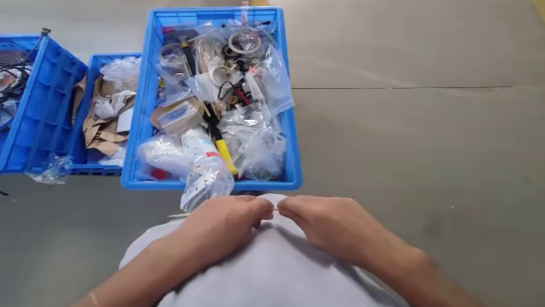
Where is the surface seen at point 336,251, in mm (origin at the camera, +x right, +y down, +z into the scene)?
(64, 130, 413)

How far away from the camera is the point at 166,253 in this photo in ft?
1.211

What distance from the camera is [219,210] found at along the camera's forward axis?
1.302 feet

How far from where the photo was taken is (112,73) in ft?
3.969

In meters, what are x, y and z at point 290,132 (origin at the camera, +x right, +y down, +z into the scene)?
(0.041, -0.067, 0.763)

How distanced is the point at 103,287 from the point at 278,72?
2.096ft

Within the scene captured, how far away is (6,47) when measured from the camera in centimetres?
96.1

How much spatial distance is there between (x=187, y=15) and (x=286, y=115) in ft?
1.604

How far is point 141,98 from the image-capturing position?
28.99 inches

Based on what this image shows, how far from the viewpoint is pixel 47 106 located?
100.3cm

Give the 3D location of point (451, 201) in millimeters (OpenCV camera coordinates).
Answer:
(702, 217, 1513)

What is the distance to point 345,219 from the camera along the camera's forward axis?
0.409 m

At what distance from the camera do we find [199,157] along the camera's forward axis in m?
0.650

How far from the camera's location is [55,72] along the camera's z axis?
0.994 metres
